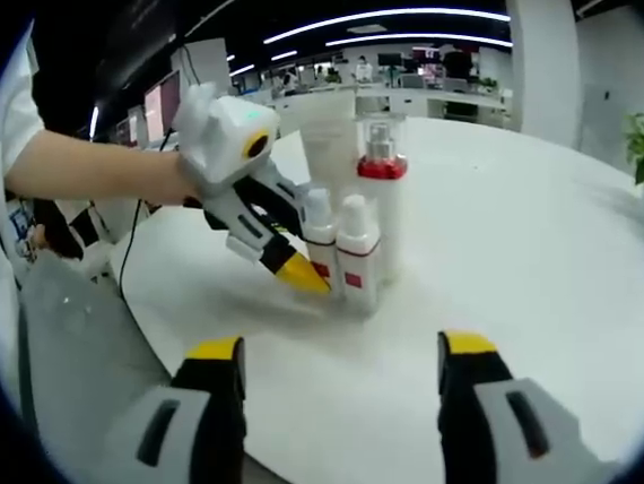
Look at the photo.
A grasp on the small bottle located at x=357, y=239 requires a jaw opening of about 1 in.
